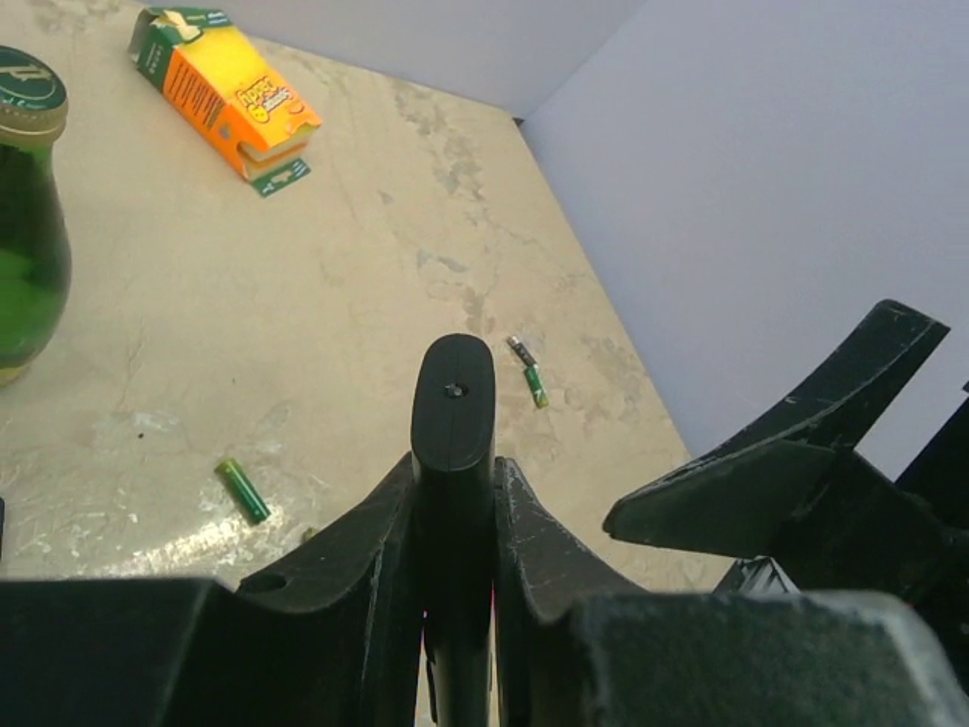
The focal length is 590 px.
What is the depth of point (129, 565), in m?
0.31
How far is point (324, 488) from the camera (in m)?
0.40
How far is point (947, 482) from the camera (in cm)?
18.6
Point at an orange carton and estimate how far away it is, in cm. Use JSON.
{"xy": [227, 91], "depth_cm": 43.7}
